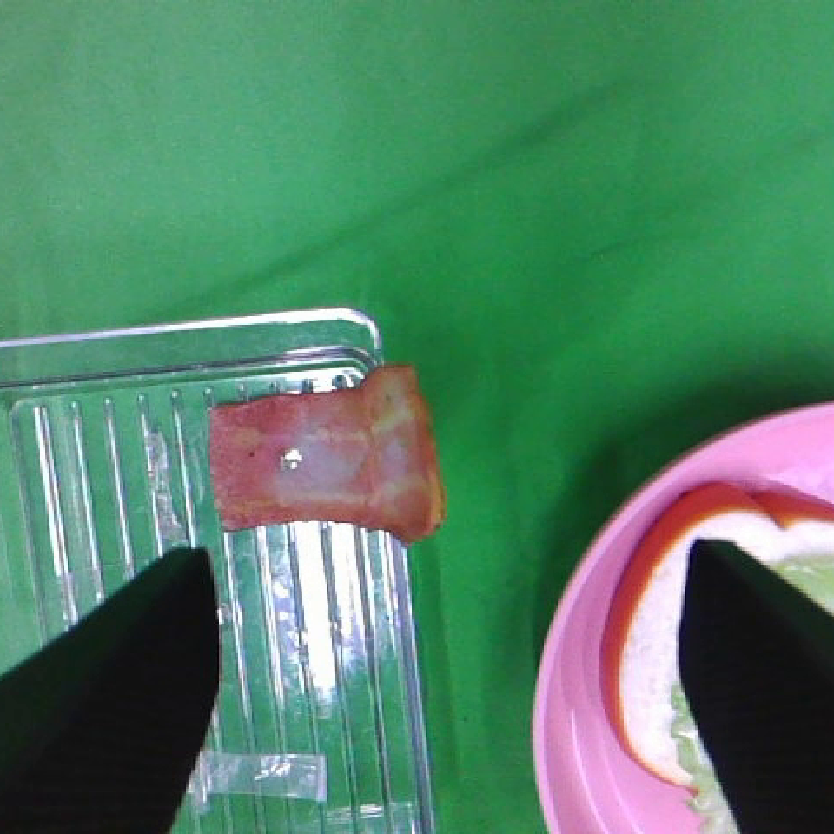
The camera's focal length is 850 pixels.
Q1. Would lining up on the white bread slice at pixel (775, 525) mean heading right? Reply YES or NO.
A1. YES

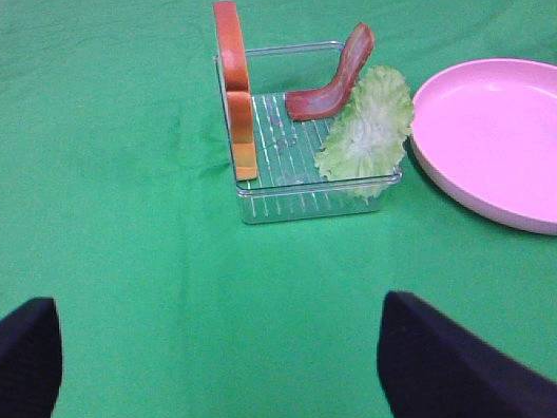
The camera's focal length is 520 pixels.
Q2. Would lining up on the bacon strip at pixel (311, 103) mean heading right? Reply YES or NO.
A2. YES

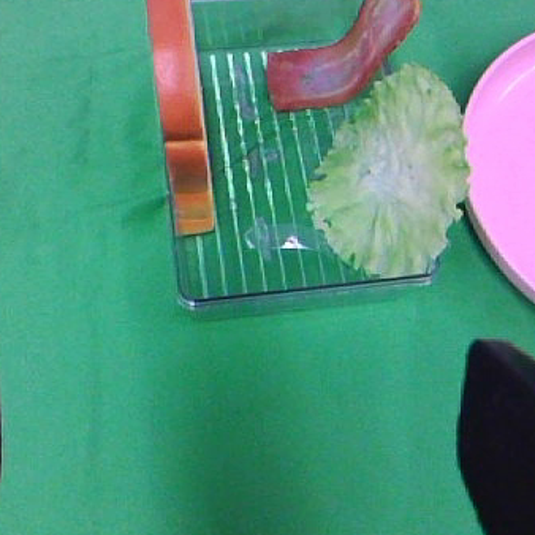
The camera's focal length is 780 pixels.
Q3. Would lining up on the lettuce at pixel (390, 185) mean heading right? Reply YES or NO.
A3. YES

